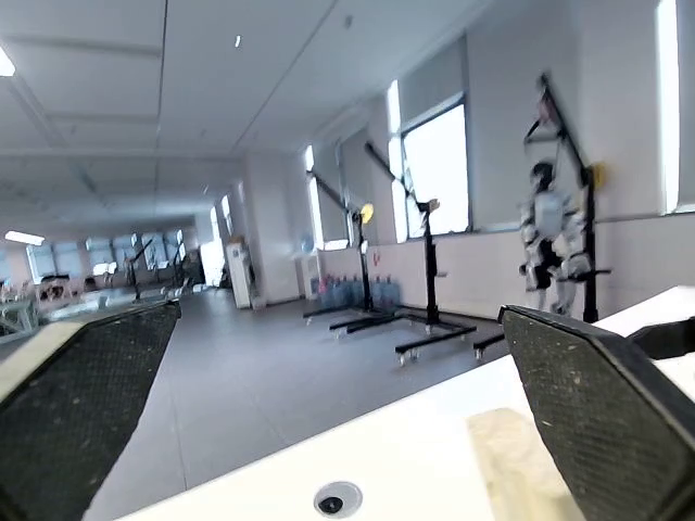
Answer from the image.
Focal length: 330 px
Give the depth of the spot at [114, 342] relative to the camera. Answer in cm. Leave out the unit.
6.8
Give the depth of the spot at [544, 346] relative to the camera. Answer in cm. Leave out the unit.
7.5
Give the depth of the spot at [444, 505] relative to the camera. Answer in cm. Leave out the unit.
36.0
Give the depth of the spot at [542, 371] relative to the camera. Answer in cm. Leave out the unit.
7.5
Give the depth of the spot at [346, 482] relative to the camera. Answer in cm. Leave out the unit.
41.2
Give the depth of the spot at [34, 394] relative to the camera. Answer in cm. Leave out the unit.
4.9
